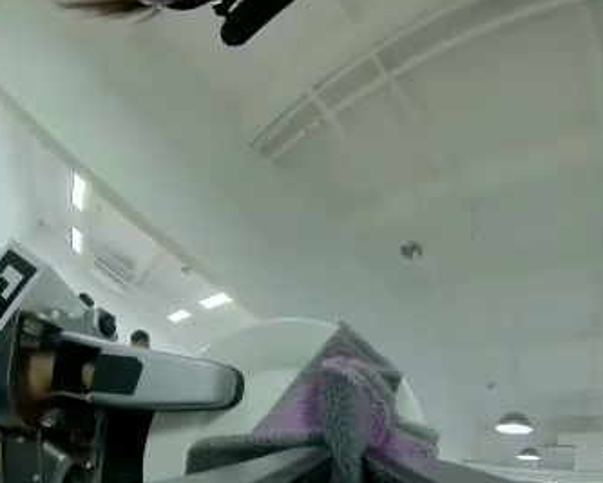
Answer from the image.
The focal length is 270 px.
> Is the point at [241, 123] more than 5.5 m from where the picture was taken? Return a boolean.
False
